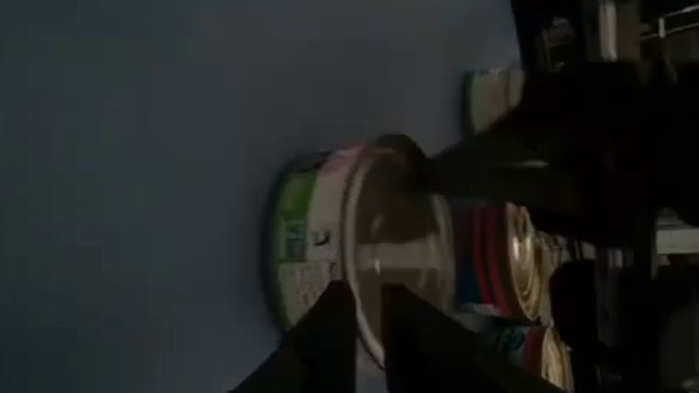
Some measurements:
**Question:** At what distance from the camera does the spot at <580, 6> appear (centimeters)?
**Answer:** 20.3

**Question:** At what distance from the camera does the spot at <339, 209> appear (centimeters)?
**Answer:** 16.0

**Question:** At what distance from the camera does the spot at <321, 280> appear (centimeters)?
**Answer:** 15.8

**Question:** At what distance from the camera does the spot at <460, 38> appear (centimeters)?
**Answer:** 38.5

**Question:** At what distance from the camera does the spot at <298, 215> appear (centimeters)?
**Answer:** 16.7

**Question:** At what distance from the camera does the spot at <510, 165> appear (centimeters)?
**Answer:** 18.6

